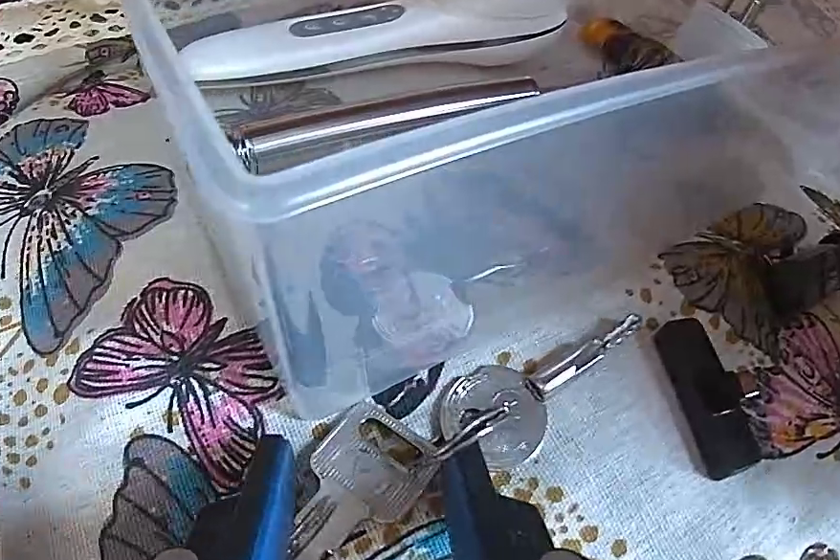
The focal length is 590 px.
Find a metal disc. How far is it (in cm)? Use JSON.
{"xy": [516, 437], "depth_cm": 12.8}
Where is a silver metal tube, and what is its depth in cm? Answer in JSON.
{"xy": [276, 139], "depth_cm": 16.4}
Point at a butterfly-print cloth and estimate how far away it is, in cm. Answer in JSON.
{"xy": [43, 324], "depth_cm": 13.8}
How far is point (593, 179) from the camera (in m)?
0.102
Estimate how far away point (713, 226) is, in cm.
16.9
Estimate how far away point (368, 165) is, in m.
0.072
